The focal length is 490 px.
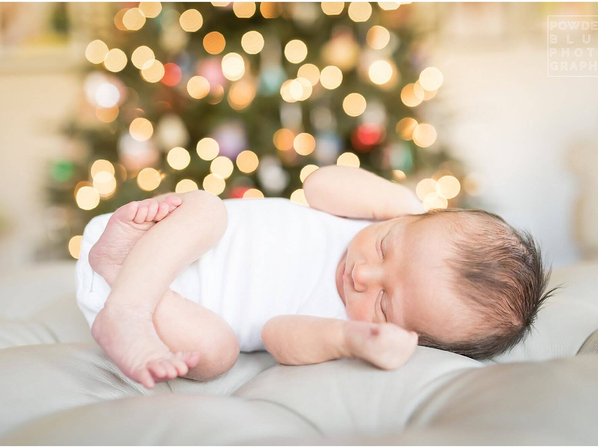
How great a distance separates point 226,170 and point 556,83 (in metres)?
2.72

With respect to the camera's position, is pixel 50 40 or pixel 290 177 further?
pixel 50 40

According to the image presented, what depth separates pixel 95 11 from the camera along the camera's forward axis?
3.03m

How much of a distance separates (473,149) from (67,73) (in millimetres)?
3094

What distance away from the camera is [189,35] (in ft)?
7.86

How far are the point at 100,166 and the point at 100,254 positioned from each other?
1.78m

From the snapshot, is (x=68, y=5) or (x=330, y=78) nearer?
(x=330, y=78)

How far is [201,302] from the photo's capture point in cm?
99

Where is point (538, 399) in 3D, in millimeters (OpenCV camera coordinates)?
(274, 202, 559)

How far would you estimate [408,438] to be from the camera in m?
0.50

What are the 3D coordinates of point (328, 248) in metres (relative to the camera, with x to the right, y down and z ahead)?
(0.07, 0.06, 1.11)

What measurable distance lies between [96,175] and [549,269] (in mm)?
2147

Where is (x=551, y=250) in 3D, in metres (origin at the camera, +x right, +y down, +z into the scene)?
(1.89, 0.20, 3.66)

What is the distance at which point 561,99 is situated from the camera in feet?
12.0

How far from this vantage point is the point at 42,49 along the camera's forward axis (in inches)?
143

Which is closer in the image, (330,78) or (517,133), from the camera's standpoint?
(330,78)

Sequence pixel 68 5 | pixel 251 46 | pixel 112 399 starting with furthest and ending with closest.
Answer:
pixel 68 5, pixel 251 46, pixel 112 399

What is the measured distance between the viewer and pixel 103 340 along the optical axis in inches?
29.2

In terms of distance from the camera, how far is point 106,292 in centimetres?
95

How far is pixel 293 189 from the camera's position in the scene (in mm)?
2438

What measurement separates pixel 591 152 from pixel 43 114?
3780 mm

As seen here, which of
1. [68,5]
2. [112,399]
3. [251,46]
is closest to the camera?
[112,399]

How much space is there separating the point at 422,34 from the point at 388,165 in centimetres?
72
